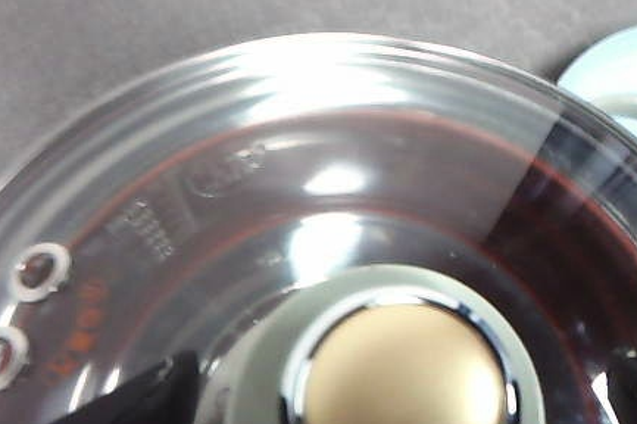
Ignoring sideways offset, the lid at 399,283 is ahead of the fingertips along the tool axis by 13 mm.
